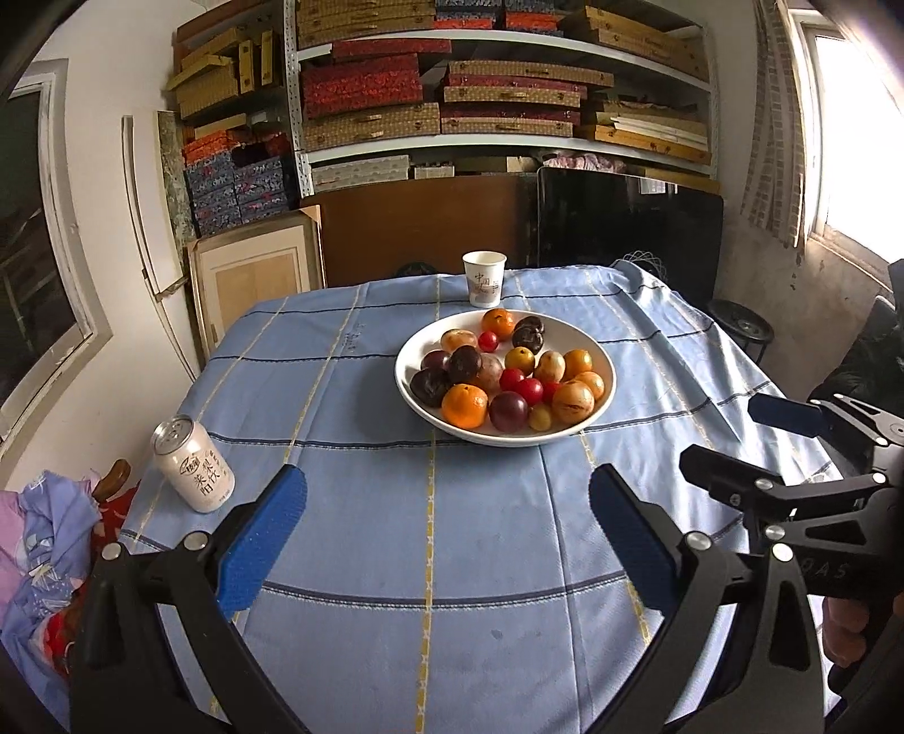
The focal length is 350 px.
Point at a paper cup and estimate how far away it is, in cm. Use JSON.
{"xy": [485, 266], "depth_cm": 54.0}
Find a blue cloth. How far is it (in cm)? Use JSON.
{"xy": [447, 587], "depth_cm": 22.9}
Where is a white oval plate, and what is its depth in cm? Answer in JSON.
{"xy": [560, 337], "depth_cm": 46.6}
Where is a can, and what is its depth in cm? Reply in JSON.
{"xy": [186, 454], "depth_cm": 24.2}
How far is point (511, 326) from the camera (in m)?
0.471
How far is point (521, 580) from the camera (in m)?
0.230
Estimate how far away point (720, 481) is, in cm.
10.3
